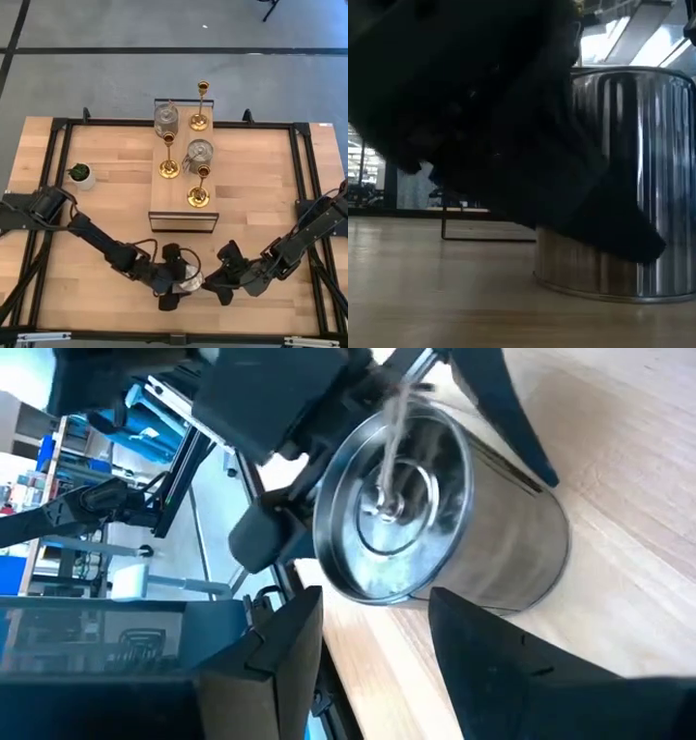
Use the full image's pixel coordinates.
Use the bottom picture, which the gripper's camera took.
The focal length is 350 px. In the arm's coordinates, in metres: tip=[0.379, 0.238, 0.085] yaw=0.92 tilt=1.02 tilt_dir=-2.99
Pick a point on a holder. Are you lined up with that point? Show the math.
Holder: at (436, 521)
Going straight down, the gripper lands at: (415, 604)
Offset right in the image: about 0.009 m
Offset up in the image: about 0.027 m
Image right, in the arm's axes = (cos(yaw), sin(yaw)) = (cos(0.92), sin(0.92)) = (0.606, 0.796)
Image up, in the arm's axes = (-sin(yaw), cos(yaw)) = (-0.796, 0.606)
Move = offset right * image right + offset up * image up = 0.009 * (0.606, 0.796) + 0.027 * (-0.796, 0.606) = (-0.016, 0.024) m
Target = tip + move = (0.379, 0.238) + (-0.016, 0.024) = (0.363, 0.262) m
Distance to move = sqrt((-0.016)^2 + 0.024^2) = 0.029 m
Lined up (within 0.02 m)? 0.029 >= 0.02, so no
